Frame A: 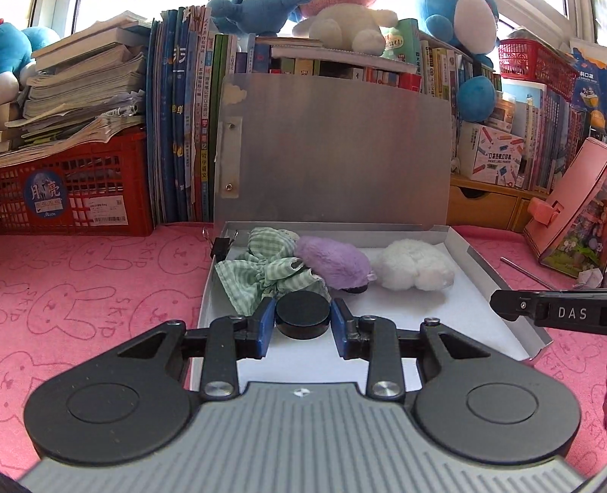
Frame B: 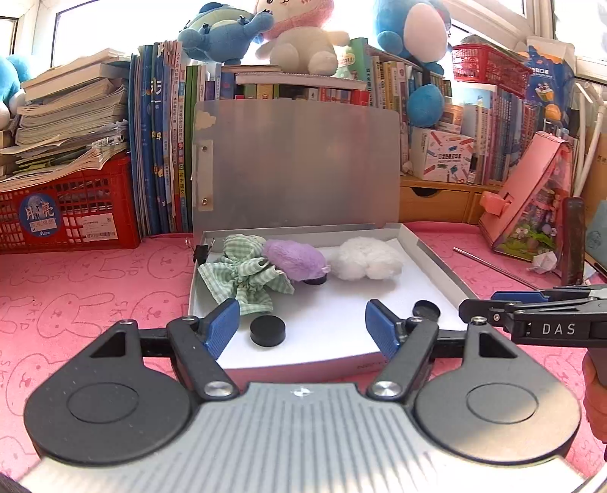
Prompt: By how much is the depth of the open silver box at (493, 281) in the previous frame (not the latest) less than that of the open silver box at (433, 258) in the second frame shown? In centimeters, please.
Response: 8.9 centimetres

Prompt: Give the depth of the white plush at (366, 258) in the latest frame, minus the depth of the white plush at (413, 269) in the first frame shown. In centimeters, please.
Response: 6.6 centimetres

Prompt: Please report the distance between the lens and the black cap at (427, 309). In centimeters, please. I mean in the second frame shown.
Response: 29.2 centimetres

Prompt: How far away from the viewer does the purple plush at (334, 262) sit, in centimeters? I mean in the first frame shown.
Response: 22.4 centimetres

